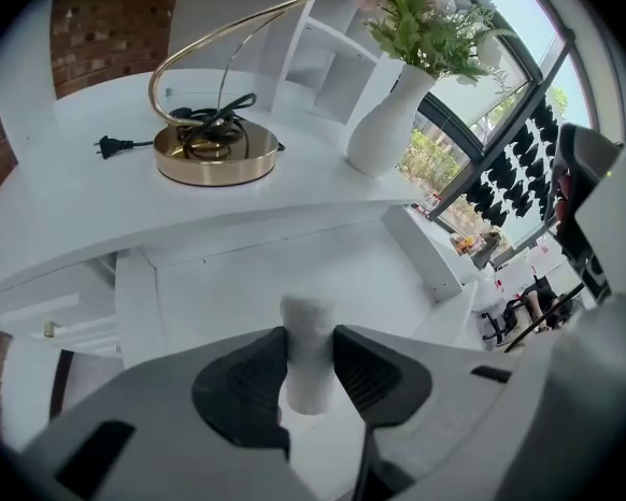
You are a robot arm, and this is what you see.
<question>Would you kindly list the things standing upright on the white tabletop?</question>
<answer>A gold-coloured lamp-like stand and a white vase of flowers are standing on the tabletop.</answer>
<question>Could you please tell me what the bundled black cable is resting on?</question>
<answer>On a round metal base</answer>
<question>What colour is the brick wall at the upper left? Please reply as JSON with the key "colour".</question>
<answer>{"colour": "reddish brown"}</answer>
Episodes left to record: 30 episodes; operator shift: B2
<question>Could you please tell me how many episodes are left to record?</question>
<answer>There are 30 episodes left to record.</answer>
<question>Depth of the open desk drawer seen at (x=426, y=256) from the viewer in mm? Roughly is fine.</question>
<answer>Roughly 372mm.</answer>
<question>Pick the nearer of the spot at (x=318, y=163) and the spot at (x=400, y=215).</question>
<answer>The spot at (x=318, y=163).</answer>
